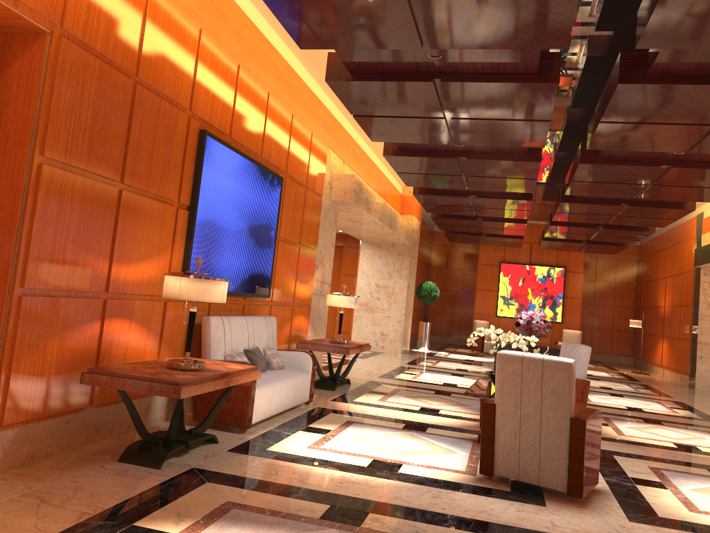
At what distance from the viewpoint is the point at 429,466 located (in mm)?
4739

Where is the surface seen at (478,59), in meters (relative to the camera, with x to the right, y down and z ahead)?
(1.07, -1.57, 5.30)

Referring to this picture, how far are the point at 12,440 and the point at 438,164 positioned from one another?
656cm

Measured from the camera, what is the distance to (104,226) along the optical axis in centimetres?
430

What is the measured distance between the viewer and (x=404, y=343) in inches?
619

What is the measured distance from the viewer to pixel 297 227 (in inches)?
321

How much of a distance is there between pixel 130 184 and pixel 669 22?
3.95 meters

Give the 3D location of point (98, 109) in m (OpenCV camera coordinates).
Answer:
(-1.73, -0.90, 4.15)

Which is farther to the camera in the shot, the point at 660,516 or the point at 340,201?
the point at 340,201

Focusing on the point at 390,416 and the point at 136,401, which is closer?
the point at 136,401

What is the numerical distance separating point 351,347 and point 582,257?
13.1m

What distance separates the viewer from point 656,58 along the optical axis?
4931 millimetres

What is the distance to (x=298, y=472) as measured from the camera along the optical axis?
167 inches

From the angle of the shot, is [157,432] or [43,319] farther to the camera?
[157,432]

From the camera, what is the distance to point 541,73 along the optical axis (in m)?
5.45

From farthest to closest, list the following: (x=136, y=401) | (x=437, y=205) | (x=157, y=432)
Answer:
(x=437, y=205), (x=136, y=401), (x=157, y=432)

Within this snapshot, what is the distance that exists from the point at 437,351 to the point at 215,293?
13.8m

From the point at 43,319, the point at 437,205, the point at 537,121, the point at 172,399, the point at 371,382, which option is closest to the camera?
the point at 43,319

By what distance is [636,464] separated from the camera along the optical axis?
5.54 metres

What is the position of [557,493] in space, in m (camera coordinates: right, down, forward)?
(1.43, 1.78, 4.35)

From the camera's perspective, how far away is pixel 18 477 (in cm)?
357

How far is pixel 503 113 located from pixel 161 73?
11.2 feet

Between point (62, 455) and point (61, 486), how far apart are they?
2.08 feet
